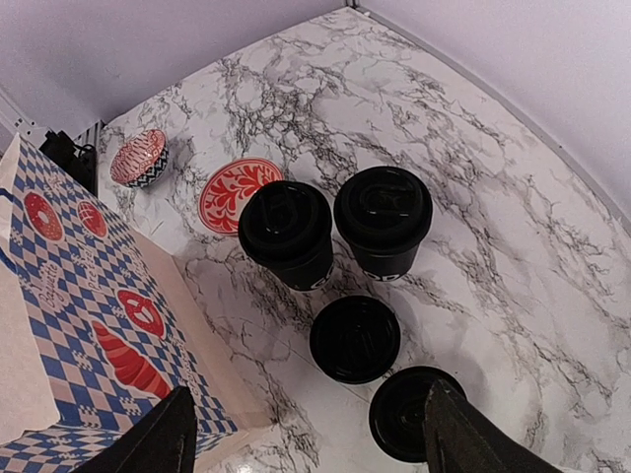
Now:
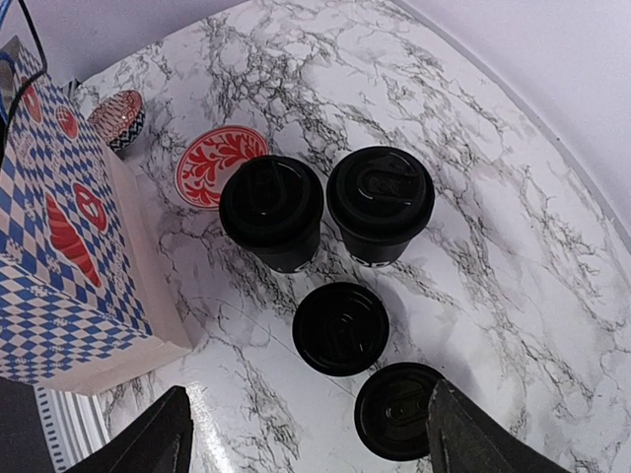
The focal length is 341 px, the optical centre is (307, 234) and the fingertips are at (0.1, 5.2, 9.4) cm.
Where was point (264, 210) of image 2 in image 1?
[277, 229]
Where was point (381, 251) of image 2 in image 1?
[386, 262]
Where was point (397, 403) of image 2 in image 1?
[411, 408]
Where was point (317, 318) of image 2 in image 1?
[334, 331]
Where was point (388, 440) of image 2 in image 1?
[404, 444]
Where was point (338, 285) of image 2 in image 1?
[351, 298]
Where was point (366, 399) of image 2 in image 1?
[379, 405]
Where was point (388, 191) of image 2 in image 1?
[389, 206]
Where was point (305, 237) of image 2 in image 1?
[315, 253]
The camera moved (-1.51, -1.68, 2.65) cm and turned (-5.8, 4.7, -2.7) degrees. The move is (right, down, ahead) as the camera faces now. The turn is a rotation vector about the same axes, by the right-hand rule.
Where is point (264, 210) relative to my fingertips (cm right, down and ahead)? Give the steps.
Same point in image 1: (277, 229)
Lens distortion: small
With the camera's turn undone = (277, 229) rotated by (5.8, -4.7, 2.7) degrees = (249, 192)
Disparity in y = 192 − 210 = -18 px
Pixels from centre = 192 − 234 = -42 px
Depth = (focal length × move down − pixels from centre × move ahead) ÷ disparity = (341 × (-1.68) − (-42) × 2.65) ÷ (-18) = (-572.88 − (-111.3)) ÷ (-18) = -461.58 ÷ (-18) = 25.6 cm
Right of the camera = (x − centre x) × depth ÷ focal length = (264 − 307) × 25.6 ÷ 341 = -3.2 cm
Down from the camera = (y − centre y) × depth ÷ focal length = (210 − 234) × 25.6 ÷ 341 = -1.8 cm
Offset = (right, down, depth) − fingertips = (-3.2, -1.8, 25.6) − (0.1, 5.2, 9.4) = (-3.3, -7.0, 16.2) cm
Between the fingers? no
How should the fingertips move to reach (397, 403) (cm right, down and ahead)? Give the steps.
Same point in image 1: (411, 408)
Lens distortion: too large to triangulate
Depth ≈ 27.2 cm
Right of the camera ≈ 8.1 cm
Down from the camera ≈ 15.2 cm
Offset = (right, down, depth) − fingertips = (8.1, 15.2, 27.2) − (0.1, 5.2, 9.4) = (8.0, 10.0, 17.8) cm
Between the fingers? no
